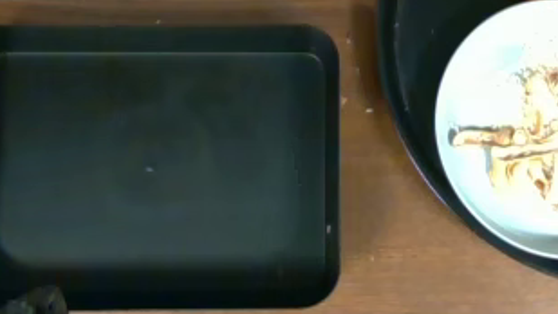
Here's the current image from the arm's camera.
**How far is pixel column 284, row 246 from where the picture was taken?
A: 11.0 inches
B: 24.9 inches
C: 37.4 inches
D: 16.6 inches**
D

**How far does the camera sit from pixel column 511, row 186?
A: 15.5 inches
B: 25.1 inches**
A

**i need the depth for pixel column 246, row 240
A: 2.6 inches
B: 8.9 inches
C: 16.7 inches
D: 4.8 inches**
C

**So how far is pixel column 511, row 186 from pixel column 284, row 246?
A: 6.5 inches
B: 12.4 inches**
A

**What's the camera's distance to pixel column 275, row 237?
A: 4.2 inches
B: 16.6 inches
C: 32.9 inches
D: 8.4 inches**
B

